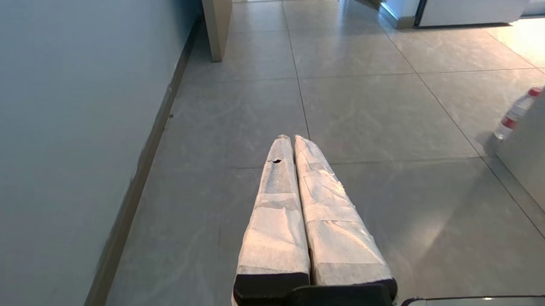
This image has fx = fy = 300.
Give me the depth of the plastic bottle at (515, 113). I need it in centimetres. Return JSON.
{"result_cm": 106.1}
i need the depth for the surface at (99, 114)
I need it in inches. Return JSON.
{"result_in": 30.0}
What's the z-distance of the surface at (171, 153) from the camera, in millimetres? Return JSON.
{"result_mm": 1125}
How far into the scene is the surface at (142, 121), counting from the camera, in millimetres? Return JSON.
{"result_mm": 1046}
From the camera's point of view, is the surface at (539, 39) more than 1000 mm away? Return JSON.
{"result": true}
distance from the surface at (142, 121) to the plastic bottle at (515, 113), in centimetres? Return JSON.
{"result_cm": 132.0}
